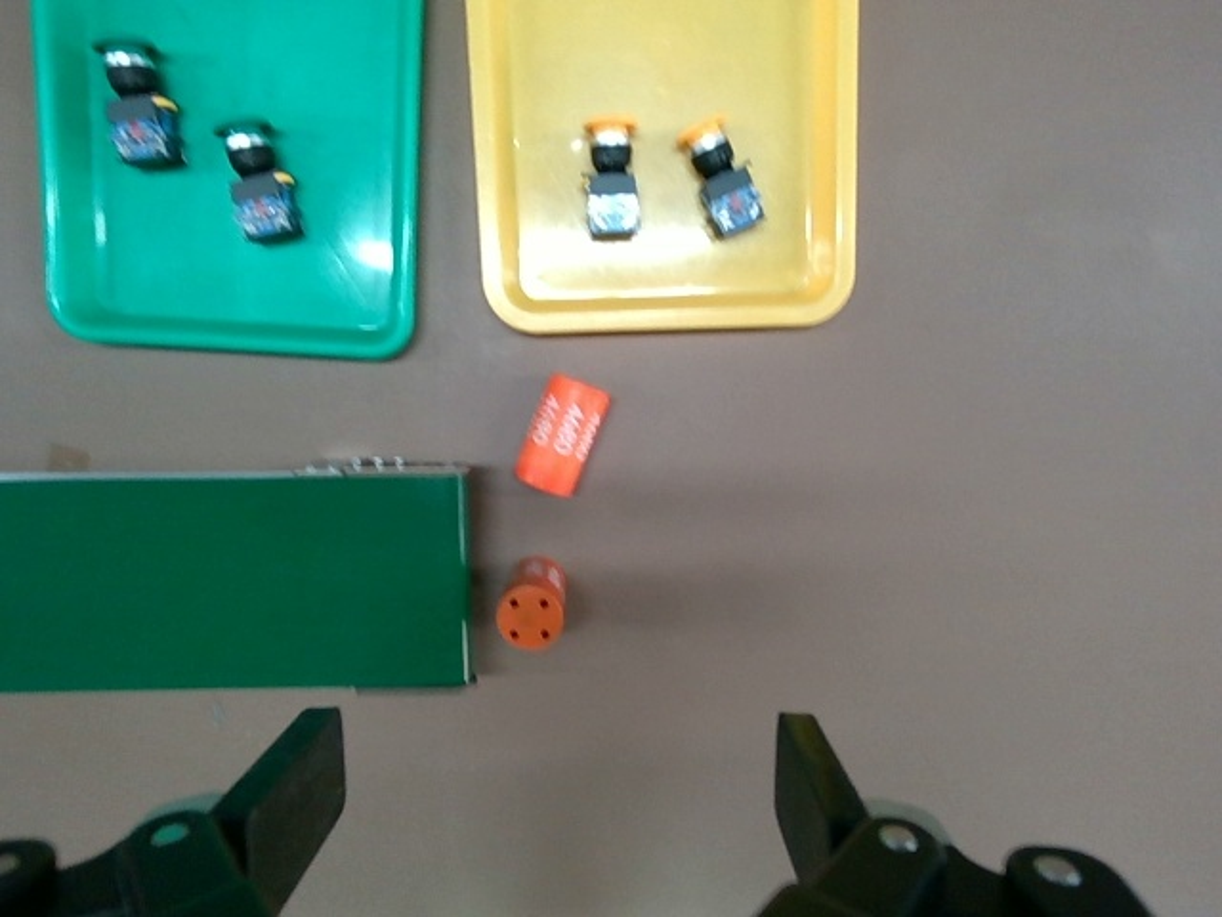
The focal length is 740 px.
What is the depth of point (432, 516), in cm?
50.0
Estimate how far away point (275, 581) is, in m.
0.499
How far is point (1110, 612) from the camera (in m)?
0.600
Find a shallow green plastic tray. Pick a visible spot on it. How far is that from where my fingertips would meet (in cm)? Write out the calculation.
Where the fingertips would meet: pixel (567, 730), depth ≈ 16.4 cm
Shallow green plastic tray: pixel (149, 258), depth ≈ 53.2 cm
Forward = object depth - fingertip depth = 53.2 - 16.4 = 36.8 cm
Right of the fingertips ≈ -32.8 cm
Down from the fingertips ≈ -20.7 cm
Total distance = √(forward² + right² + down²) = √(36.8² + (-32.8)² + (-20.7)²) = 53.5 cm
